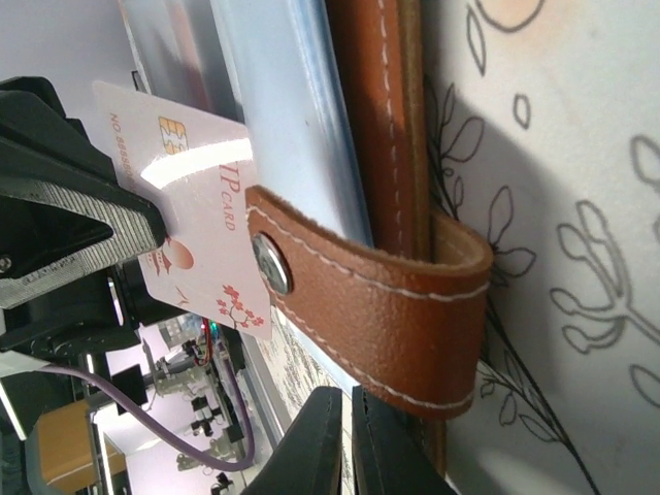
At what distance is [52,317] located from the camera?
1.111ft

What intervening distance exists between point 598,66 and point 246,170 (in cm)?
9.1

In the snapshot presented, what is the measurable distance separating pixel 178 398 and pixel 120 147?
12.537 feet

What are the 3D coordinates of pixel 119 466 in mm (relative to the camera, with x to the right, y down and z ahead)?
(-1619, 1684, 3416)

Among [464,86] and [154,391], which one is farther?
[154,391]

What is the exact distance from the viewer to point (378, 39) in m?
0.052

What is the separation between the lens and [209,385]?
3.424 m

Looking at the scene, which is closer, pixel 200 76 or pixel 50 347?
pixel 200 76

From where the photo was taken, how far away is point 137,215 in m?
0.140

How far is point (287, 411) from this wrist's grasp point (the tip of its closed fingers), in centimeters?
17.7

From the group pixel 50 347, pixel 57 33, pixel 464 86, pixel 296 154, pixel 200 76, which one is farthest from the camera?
pixel 57 33

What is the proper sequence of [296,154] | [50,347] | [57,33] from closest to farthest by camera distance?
[296,154]
[50,347]
[57,33]

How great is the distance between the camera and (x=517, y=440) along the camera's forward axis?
59 mm

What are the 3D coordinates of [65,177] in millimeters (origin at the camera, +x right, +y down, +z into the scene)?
(-83, -22, 141)

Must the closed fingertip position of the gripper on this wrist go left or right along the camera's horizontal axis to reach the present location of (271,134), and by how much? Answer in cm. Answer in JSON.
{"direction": "left", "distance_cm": 1.7}

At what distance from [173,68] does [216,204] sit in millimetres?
54

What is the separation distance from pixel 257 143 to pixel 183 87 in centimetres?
6.4

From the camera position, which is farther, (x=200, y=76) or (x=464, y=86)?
(x=200, y=76)

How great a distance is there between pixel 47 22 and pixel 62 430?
4.202m

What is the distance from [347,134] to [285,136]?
24mm

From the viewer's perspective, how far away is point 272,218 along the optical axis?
2.44 inches

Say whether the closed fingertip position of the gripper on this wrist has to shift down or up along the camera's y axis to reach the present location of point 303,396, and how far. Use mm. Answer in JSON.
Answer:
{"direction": "down", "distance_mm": 31}

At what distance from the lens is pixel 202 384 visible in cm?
341.1

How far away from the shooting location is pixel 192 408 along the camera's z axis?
139.84 inches

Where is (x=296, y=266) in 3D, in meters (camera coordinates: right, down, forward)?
(-0.005, 0.003, 0.062)

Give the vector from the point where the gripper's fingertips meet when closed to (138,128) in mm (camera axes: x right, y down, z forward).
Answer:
(-59, -68, 31)

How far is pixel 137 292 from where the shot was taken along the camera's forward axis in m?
0.381
